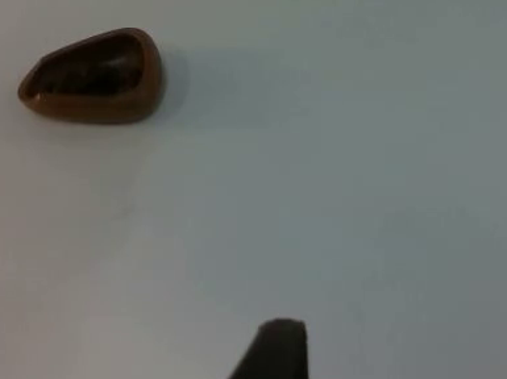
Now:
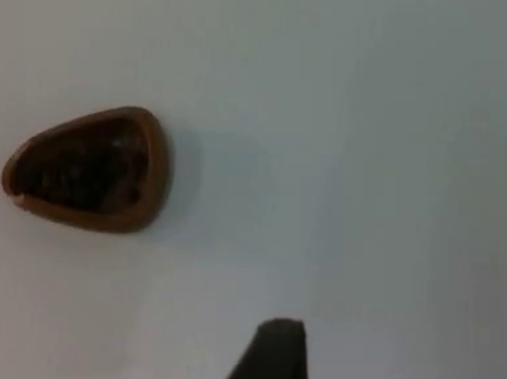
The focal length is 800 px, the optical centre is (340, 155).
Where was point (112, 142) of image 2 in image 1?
[112, 63]
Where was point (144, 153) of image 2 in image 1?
[140, 65]
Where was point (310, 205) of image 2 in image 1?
[286, 87]
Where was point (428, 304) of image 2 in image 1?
[396, 137]
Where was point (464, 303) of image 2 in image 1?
[426, 132]
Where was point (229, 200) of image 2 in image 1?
[216, 93]
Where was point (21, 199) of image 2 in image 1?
[37, 99]
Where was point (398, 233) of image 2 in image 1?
[363, 95]
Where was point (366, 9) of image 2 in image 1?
out of view
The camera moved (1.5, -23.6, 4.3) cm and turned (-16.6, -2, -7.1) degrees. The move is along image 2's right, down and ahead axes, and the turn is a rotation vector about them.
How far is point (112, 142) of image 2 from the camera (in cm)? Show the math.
Match in image 1: (112, 63)
Lens distortion: small
Without the rotation = (112, 63) rotated by (16.6, 2, 7.1) degrees = (153, -214)
Shift in y = -214 - 142 = -356 px
Pixels from centre = -214 - 155 = -369 px
Depth = (focal length × move down - pixels from centre × move ahead) / shift = (800 × (-23.6) - (-369) × 4.3) / (-356) = (-18880 - (-1586.7)) / (-356) = -17293.3 / (-356) = 48.6 cm
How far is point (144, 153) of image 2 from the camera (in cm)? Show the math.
Match in image 1: (140, 65)
Lens distortion: small
Without the rotation = (140, 65) rotated by (16.6, 2, 7.1) degrees = (183, -208)
Shift in y = -208 - 153 = -361 px
Pixels from centre = -208 - 155 = -363 px
Depth = (focal length × move down - pixels from centre × move ahead) / shift = (800 × (-23.6) - (-363) × 4.3) / (-361) = (-18880 - (-1560.9)) / (-361) = -17319.1 / (-361) = 48.0 cm
